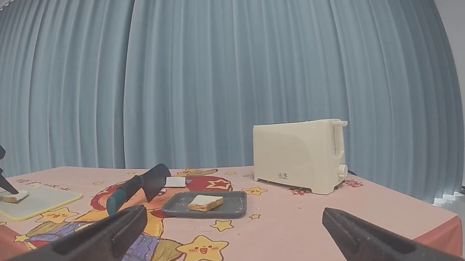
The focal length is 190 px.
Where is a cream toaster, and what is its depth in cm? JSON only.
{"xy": [300, 153], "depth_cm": 40.6}
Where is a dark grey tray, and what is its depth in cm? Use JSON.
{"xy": [182, 203], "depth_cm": 35.3}
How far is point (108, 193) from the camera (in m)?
0.412
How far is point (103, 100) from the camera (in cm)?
123.4
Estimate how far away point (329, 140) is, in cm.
37.8
